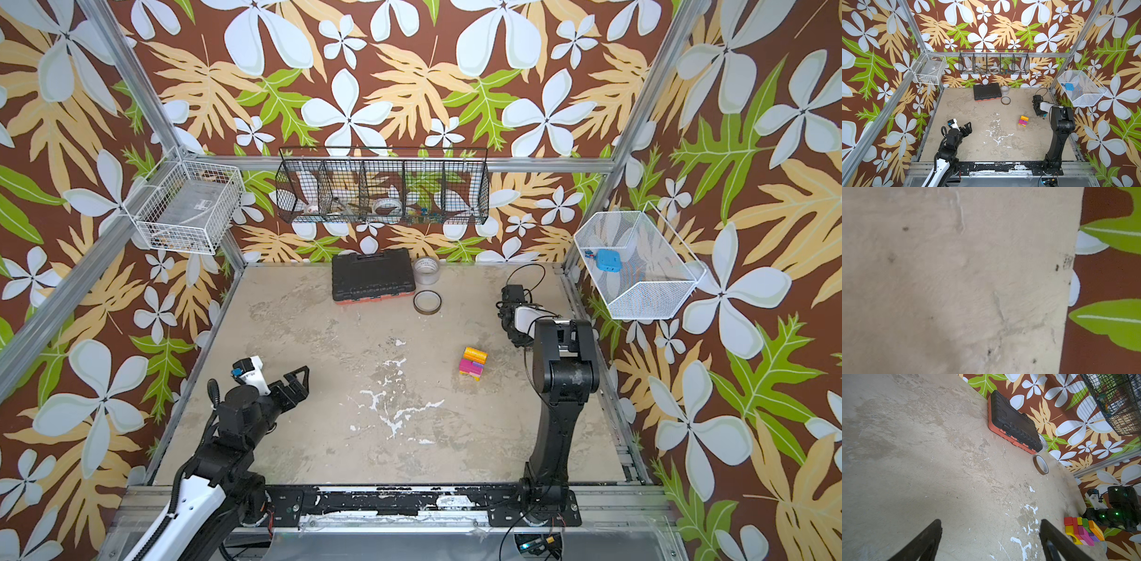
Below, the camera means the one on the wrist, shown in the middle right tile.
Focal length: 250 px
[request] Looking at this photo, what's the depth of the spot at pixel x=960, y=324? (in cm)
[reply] 10.5
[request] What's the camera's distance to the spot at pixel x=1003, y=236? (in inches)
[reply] 4.8
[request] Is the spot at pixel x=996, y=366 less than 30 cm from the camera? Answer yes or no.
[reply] yes
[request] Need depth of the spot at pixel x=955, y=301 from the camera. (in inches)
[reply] 4.0
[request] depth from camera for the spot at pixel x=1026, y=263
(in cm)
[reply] 13.9
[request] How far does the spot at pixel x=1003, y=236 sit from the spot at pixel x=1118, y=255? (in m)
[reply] 0.159
